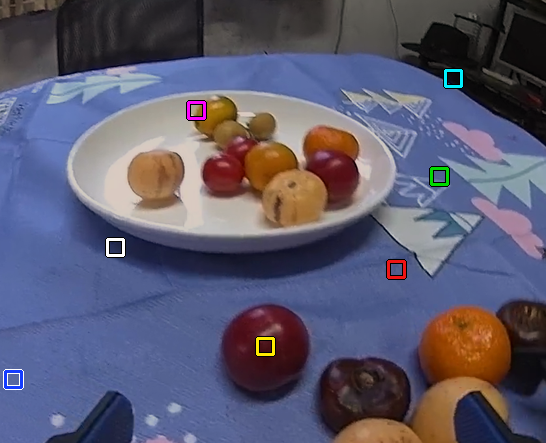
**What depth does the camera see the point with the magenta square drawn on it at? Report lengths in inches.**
15.7

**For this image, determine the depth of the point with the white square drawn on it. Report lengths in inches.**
9.6

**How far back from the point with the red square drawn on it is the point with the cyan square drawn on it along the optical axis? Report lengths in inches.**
45.8

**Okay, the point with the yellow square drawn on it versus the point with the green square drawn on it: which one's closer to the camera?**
point with the yellow square drawn on it

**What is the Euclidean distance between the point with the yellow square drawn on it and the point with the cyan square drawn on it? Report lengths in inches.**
62.2

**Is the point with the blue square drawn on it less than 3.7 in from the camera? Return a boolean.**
false

